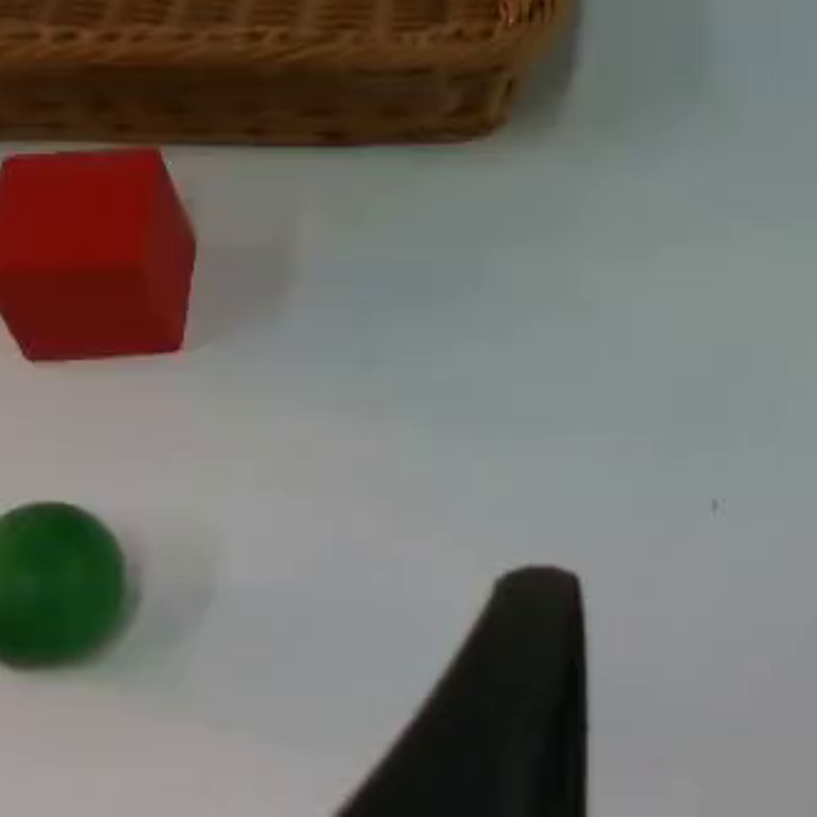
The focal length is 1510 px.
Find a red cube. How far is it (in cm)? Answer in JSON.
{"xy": [88, 254], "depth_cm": 46.0}
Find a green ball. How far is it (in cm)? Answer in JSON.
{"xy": [43, 579], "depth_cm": 40.4}
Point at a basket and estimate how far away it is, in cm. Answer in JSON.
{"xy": [187, 100], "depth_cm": 52.7}
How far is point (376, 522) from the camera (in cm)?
45.6
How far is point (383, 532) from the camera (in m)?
0.454
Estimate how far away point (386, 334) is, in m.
0.502
